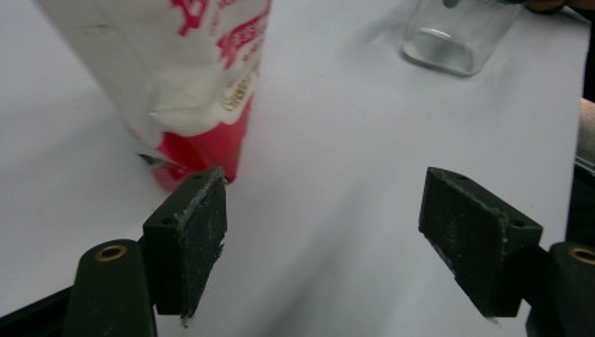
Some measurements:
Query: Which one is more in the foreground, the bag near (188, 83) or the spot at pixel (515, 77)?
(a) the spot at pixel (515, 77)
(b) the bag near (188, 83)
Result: (b)
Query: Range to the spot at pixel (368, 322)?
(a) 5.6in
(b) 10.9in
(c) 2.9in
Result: (a)
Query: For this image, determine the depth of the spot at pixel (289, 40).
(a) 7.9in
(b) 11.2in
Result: (b)
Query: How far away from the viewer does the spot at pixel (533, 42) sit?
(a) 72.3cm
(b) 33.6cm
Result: (b)
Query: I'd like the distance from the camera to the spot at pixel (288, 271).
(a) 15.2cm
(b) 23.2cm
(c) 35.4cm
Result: (a)
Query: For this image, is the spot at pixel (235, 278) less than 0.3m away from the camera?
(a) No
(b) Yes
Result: (b)
